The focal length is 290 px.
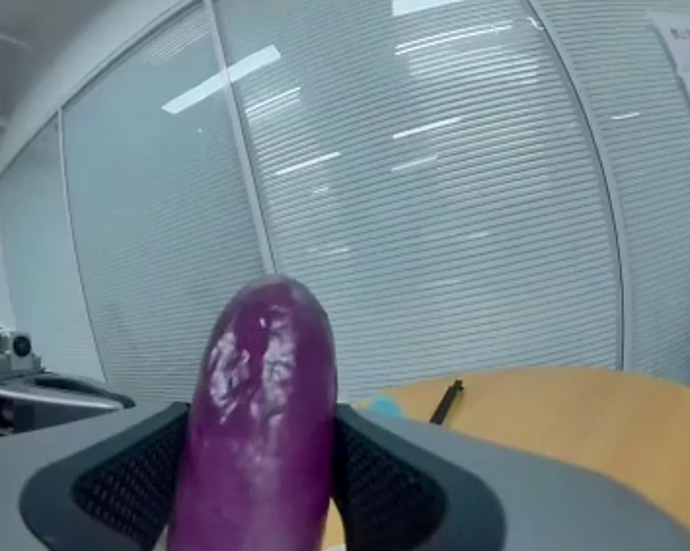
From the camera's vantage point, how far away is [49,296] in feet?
4.020

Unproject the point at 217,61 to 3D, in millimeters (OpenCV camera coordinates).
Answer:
(-448, -839, 906)

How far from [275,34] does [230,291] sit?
974 millimetres

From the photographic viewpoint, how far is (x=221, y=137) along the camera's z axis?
946mm

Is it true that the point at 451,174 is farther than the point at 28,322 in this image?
No

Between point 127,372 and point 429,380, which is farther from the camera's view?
point 127,372

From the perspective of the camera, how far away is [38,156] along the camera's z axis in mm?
1123

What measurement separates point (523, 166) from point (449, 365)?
62.0 cm

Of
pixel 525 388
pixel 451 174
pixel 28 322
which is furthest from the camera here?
pixel 28 322

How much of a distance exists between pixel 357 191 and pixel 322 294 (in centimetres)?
34.3

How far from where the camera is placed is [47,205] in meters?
1.145

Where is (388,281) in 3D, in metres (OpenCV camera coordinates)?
(0.133, 0.018, 0.917)

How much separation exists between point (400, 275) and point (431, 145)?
1.304ft

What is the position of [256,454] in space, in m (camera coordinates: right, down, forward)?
(-0.021, 0.048, 0.069)

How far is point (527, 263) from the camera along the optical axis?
847mm

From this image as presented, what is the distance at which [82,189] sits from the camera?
1080 mm

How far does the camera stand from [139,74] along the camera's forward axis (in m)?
0.960

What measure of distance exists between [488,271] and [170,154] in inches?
47.49

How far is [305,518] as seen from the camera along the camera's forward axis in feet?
0.229

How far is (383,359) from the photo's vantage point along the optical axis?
0.946m

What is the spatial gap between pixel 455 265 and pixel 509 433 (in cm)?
47.0

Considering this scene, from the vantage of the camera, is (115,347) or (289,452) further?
(115,347)

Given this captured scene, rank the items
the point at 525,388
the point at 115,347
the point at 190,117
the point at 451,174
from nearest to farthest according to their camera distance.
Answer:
the point at 525,388
the point at 451,174
the point at 190,117
the point at 115,347
